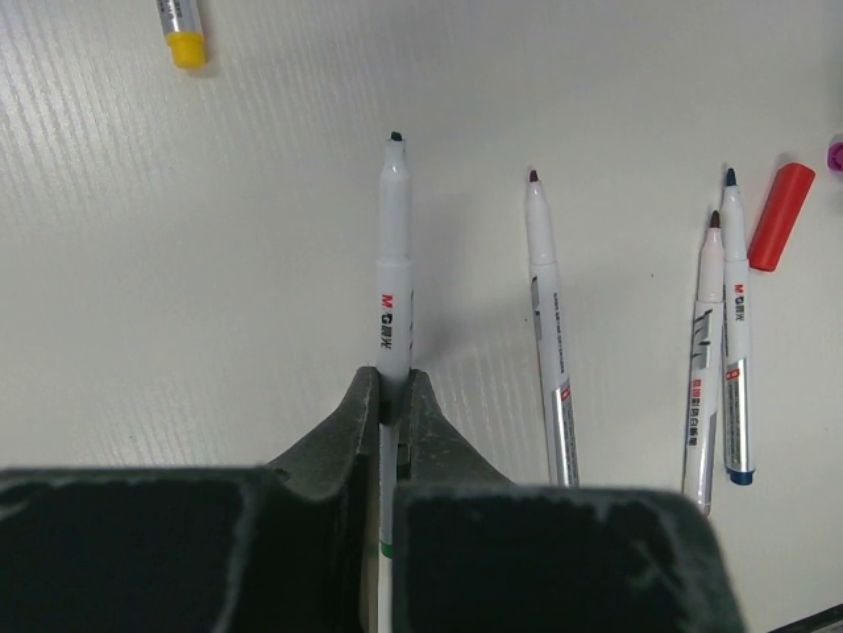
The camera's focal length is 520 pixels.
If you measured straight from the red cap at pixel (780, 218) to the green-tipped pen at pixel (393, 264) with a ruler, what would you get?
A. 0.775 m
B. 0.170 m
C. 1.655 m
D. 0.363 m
B. 0.170 m

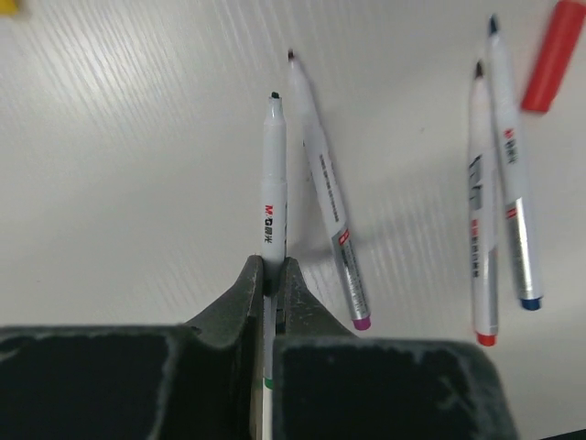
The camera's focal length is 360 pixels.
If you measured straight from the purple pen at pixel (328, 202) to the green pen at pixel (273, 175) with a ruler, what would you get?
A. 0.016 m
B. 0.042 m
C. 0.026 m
B. 0.042 m

